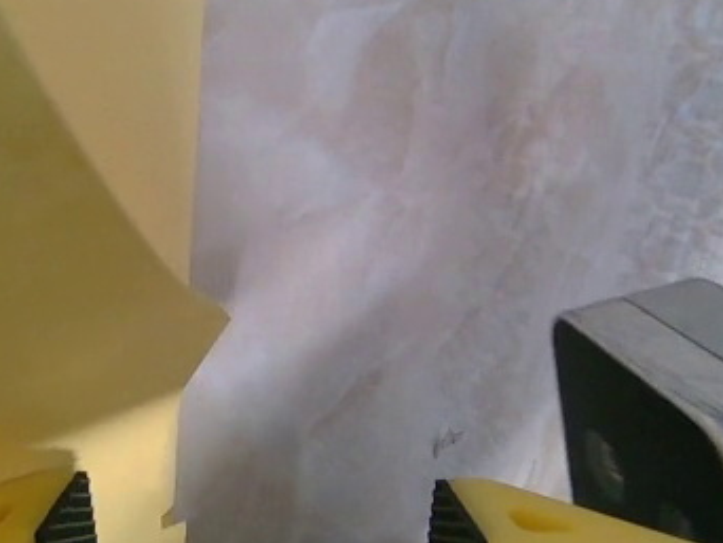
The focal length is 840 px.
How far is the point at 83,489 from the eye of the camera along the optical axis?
3.54 inches

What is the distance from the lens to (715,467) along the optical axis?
9.5 centimetres

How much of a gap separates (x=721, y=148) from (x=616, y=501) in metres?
0.27

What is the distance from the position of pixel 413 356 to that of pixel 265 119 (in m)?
0.07

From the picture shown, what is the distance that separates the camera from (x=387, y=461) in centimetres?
16.8

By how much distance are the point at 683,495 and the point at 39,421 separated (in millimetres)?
74

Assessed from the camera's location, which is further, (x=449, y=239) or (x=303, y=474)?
(x=449, y=239)

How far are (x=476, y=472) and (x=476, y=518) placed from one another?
13.6 centimetres

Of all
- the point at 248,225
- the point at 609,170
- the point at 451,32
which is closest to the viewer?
the point at 248,225

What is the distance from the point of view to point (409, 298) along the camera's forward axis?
0.15 meters

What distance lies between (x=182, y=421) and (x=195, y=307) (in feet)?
0.05

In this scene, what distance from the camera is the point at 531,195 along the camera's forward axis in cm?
19.1

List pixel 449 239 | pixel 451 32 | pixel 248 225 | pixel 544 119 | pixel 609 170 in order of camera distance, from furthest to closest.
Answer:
pixel 609 170, pixel 544 119, pixel 449 239, pixel 451 32, pixel 248 225

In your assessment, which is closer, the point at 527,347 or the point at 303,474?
the point at 303,474

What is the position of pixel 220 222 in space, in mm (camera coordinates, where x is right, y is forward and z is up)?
(-18, 104, 6)

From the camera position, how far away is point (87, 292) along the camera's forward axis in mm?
89

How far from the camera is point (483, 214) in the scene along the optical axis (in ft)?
0.56

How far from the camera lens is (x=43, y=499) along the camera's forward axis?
0.263 feet

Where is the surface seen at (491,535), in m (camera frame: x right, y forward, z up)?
(0.011, 0.079, -0.024)

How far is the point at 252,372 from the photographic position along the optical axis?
0.12 meters

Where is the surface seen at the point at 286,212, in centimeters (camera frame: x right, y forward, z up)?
(-1.1, 11.5, 0.8)

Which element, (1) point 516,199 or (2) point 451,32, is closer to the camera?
(2) point 451,32
